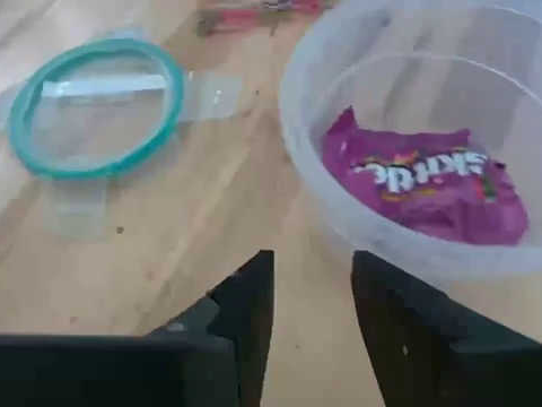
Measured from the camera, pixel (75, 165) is 8.0 inches away.
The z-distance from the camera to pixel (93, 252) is 7.2 inches.
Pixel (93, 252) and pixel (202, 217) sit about 2.3 inches from each other.
